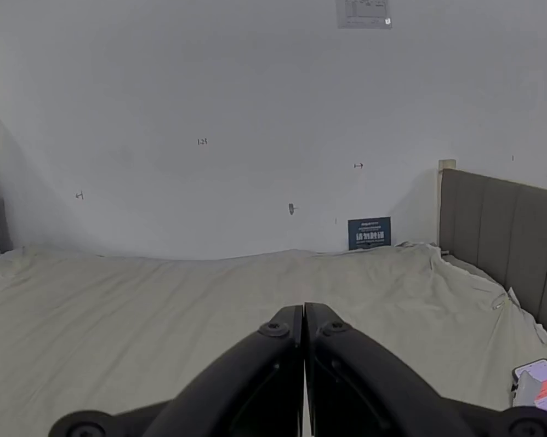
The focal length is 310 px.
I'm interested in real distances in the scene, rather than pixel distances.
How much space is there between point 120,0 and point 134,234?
1064 mm

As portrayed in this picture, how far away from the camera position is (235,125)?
117.3 centimetres

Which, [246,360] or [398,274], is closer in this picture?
[246,360]

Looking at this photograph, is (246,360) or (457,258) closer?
(246,360)

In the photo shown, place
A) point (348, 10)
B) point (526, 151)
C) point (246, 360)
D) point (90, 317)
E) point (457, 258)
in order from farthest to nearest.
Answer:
point (526, 151) > point (348, 10) > point (457, 258) > point (90, 317) > point (246, 360)

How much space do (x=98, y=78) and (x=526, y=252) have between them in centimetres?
165.8

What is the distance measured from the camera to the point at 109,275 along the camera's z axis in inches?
41.58

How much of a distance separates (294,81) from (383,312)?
88.0 centimetres

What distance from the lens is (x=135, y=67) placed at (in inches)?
45.07

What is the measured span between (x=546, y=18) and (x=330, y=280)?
1.649 m

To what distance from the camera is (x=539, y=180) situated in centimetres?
111.4

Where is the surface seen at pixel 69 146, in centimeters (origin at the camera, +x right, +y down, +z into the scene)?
(-97.0, -29.9, 125.3)

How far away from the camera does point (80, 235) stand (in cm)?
135.1

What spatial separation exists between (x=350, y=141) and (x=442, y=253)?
0.548 m

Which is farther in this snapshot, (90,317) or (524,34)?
(524,34)

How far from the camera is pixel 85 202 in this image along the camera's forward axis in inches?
51.54

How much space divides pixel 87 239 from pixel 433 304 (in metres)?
1.448

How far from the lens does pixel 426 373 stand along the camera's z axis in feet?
1.610

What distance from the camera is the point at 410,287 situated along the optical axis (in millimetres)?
806

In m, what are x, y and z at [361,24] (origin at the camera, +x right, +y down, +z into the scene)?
(0.338, -0.766, 1.033)

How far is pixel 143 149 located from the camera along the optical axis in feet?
4.022

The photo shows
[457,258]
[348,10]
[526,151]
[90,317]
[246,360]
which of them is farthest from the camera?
[526,151]

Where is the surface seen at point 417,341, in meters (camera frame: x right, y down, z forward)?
(0.294, 0.271, 0.586)
